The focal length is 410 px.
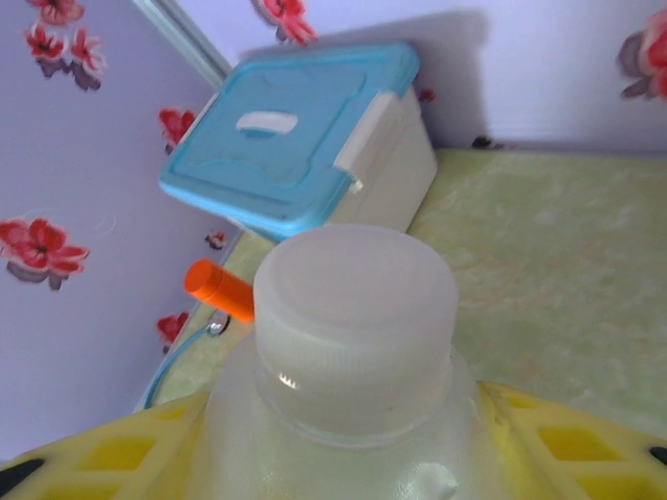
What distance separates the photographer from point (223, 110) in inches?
22.34

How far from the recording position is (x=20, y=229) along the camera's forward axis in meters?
0.53

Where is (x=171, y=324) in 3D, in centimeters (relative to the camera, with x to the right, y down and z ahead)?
(-29.5, 13.2, 72.5)

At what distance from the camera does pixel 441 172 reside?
549 mm

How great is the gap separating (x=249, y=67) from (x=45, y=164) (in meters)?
0.31

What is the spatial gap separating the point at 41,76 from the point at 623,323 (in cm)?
71.8

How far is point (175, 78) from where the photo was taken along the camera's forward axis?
64.4 cm

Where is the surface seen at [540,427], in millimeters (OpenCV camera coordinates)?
(35, 31, 69)

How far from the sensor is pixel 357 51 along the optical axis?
18.00 inches

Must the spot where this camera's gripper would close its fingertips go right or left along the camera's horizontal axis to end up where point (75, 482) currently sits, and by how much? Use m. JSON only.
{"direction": "left", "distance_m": 0.039}

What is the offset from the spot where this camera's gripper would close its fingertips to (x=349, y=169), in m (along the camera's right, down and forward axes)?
(0.010, -0.111, 0.281)

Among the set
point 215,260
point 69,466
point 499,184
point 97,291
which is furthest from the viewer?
point 215,260

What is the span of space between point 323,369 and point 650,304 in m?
0.41

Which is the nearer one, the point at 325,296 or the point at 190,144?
the point at 325,296

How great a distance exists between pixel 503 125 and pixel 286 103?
271 mm

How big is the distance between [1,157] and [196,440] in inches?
23.80

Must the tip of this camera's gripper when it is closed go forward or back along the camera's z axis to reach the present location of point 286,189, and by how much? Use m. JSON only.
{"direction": "forward", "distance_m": 0.313}

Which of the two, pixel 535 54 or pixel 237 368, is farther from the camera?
pixel 535 54

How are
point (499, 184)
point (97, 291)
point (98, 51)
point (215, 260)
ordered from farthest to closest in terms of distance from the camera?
point (215, 260) > point (97, 291) > point (98, 51) > point (499, 184)

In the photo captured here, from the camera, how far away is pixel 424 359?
0.07 metres

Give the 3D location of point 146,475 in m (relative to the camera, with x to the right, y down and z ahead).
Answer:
(-0.028, 0.033, 0.059)

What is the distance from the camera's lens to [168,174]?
0.56 m

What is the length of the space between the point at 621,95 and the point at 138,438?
0.49 m

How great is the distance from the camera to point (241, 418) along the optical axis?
77 millimetres

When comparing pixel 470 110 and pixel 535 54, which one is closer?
pixel 535 54

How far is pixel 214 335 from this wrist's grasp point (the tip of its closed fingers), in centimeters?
56.7

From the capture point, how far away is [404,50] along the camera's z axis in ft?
1.36
